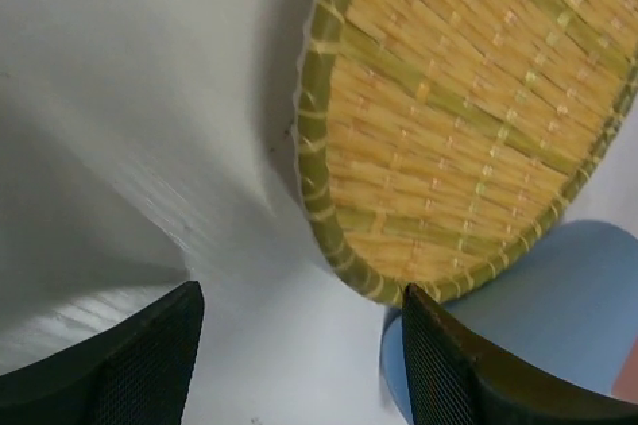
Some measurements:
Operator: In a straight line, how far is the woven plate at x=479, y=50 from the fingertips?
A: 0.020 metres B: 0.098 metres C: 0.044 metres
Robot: B: 0.098 metres
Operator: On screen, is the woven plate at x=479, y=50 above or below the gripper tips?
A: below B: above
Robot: B: above
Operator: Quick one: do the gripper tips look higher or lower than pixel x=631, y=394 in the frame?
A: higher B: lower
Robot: A: higher
